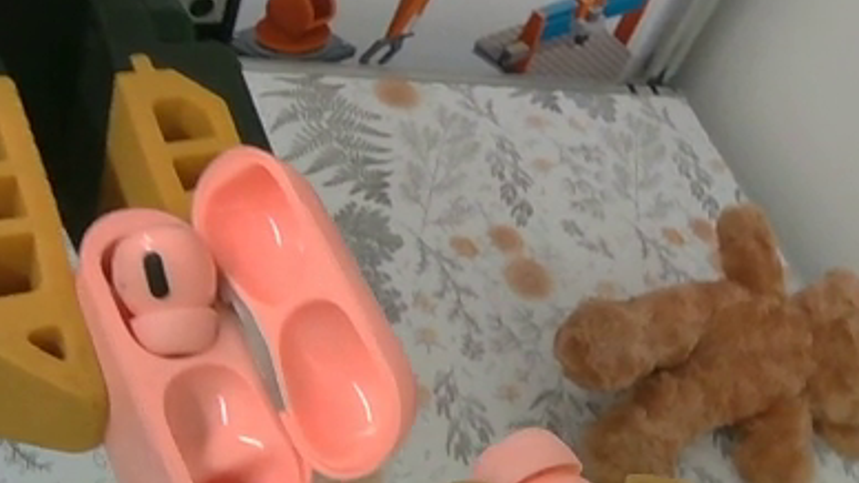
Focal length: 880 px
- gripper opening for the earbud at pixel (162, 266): 1.5 centimeters
